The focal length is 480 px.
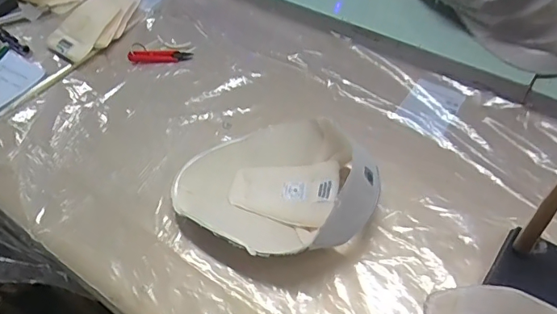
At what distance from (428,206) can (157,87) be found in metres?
0.44

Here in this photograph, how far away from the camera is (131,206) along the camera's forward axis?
1.990 ft

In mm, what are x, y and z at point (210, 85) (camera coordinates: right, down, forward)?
(-106, -112, 746)

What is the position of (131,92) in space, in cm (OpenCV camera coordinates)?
(-22.6, -9.9, 74.0)

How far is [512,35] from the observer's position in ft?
2.24

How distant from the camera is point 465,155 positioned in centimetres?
61.0

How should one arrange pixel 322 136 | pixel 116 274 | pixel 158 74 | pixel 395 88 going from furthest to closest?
pixel 158 74 > pixel 395 88 > pixel 322 136 > pixel 116 274

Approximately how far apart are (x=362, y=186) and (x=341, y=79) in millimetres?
246

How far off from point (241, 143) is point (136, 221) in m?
0.17

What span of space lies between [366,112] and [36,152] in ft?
1.52

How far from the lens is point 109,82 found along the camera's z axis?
753 millimetres

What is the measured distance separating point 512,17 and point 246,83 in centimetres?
39.4

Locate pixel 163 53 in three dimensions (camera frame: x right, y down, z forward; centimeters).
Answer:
(-18.7, -16.8, 78.3)

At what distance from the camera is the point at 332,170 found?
0.59 metres

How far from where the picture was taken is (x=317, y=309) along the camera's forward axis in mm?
500

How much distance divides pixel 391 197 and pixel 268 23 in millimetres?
411

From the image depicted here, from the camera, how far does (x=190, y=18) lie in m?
0.83

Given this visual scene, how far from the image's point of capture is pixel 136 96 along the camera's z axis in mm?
734

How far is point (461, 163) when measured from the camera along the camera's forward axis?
606 millimetres

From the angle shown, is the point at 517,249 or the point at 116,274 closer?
the point at 517,249

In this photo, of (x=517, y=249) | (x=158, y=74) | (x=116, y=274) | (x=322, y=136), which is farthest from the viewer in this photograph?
(x=158, y=74)

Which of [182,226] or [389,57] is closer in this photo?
[182,226]

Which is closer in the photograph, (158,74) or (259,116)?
(259,116)
